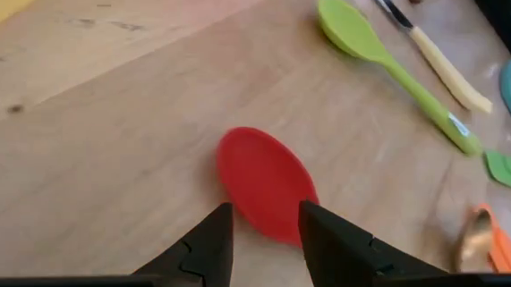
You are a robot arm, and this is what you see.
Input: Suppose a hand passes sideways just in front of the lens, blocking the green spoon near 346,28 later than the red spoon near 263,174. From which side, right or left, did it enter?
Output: Left.
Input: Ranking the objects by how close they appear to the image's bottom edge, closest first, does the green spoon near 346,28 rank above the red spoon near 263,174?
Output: No.
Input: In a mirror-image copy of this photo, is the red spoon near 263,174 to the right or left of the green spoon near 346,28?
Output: Right.
